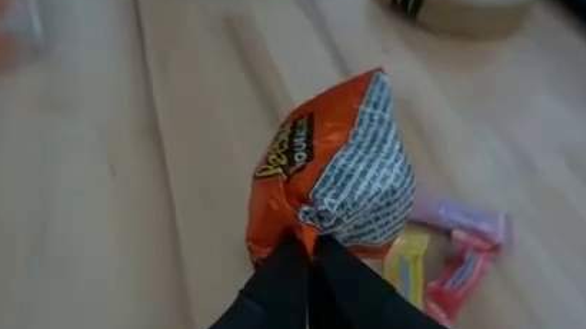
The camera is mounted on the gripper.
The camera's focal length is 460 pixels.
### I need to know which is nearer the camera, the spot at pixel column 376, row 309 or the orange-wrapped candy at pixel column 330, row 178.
the spot at pixel column 376, row 309

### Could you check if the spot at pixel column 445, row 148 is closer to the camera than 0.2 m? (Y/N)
N

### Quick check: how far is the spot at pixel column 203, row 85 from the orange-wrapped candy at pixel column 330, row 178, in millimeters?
approx. 235 mm

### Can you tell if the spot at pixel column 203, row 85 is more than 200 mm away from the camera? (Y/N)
Y

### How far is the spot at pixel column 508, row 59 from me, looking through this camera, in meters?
approx. 0.394 m

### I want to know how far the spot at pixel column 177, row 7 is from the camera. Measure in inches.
approx. 15.1 in

